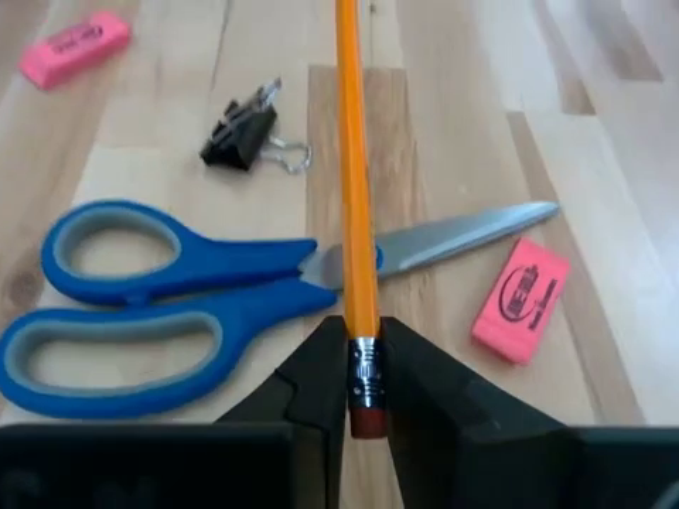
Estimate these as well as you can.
**Quick one: depth of pixel x=123, y=381 in cm? Round it.**
Roughly 13 cm.

**how far away is pixel x=290, y=489 from pixel x=621, y=318
Measure in cm. Round it.**
Best guess: 16 cm.

**Please identify which of pixel x=79, y=57 and pixel x=426, y=47 is nearest the camera.**
I'd say pixel x=79, y=57.

**Camera distance of pixel x=498, y=301 in cm? Round it.**
Its depth is about 15 cm.

**How much is the distance from pixel x=79, y=57 to pixel x=426, y=47 in cm? Round it.**
It comes to 16 cm.

**What's the distance to pixel x=290, y=489 from the camera position in cm? Round it.**
Depth: 4 cm.

